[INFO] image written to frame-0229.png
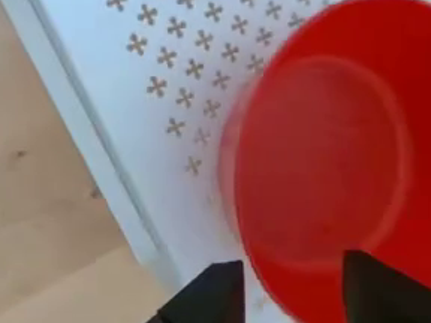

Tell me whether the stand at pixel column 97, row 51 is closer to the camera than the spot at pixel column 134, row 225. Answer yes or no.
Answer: Yes.
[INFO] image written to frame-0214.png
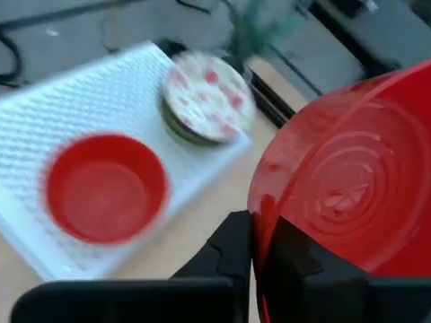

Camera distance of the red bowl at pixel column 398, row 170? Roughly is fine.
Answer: Around 0.14 metres.
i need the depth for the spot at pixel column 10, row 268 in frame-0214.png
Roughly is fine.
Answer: Around 0.38 metres.
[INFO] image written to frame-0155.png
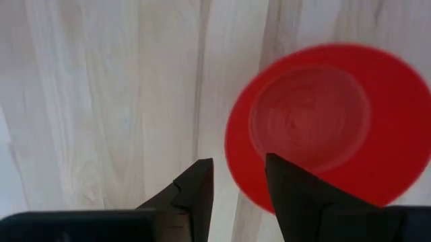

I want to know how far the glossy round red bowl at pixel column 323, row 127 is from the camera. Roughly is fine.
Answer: Around 0.16 metres.
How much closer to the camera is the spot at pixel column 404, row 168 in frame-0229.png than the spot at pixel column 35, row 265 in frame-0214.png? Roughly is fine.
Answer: 0.06 metres.
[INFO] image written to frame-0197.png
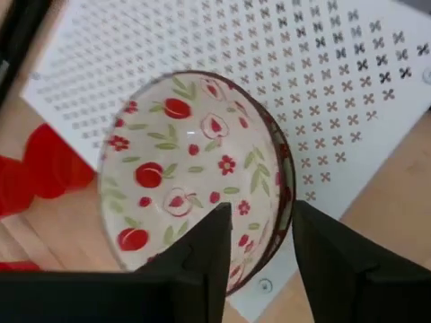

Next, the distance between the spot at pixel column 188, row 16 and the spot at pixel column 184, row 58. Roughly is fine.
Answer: Around 0.04 metres.
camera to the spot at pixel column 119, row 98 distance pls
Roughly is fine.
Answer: Around 0.27 metres.
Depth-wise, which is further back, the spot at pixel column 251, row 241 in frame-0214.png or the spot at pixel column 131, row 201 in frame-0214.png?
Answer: The spot at pixel column 131, row 201 in frame-0214.png.
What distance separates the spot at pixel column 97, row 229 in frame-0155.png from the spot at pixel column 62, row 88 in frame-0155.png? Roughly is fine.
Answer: Around 0.20 metres.
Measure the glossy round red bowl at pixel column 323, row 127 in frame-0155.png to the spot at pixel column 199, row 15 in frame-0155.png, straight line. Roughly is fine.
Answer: Around 0.12 metres.
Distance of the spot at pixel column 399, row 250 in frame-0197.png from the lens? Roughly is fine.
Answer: Around 0.30 metres.
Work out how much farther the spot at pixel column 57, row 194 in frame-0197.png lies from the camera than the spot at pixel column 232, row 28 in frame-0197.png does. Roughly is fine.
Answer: Around 0.23 metres.
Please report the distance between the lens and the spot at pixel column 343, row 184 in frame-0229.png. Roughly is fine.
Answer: Around 0.20 metres.
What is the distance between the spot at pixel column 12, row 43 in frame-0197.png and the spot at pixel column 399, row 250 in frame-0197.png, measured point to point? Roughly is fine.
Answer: Around 0.72 metres.
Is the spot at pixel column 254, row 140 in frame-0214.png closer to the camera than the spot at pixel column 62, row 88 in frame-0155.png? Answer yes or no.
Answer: No.
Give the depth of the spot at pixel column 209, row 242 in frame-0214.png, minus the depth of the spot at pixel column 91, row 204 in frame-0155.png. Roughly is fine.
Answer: -0.17 metres.
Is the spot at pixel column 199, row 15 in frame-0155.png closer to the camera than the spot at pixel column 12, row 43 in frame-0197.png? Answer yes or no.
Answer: Yes.
